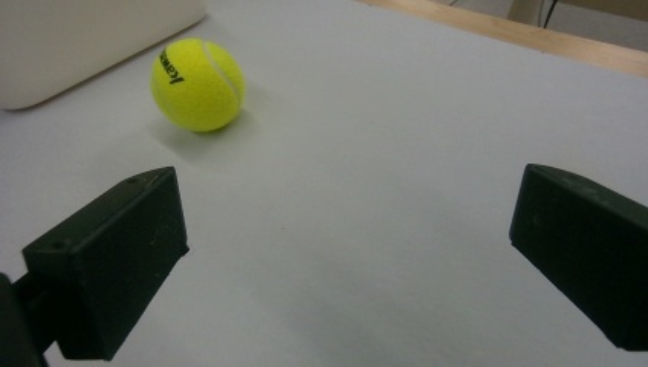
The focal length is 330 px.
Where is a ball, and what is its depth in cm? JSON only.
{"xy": [196, 75], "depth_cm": 22.0}
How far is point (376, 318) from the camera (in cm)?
16.9
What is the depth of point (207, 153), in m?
0.251
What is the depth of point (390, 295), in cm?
17.6
